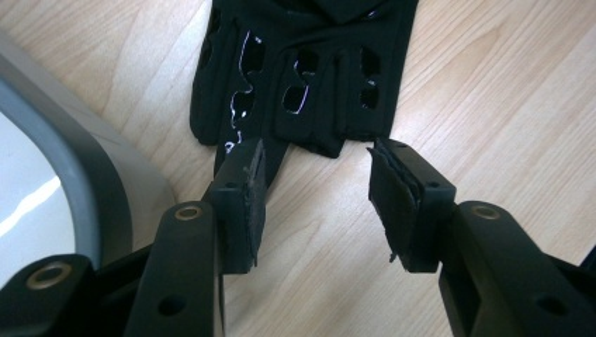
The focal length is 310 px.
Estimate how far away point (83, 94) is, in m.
0.141
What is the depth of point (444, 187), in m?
0.074
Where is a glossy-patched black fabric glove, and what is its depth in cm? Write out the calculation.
Position in the image: (298, 77)
Edges: (193, 91), (398, 91)
Apparent size = 398 - 193 = 205 px
Actual size ~ 9.8 cm
Distance from the camera = focal length * actual size / apparent size = 310 * 9.8 / 205 = 14.8 cm
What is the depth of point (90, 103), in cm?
14.1
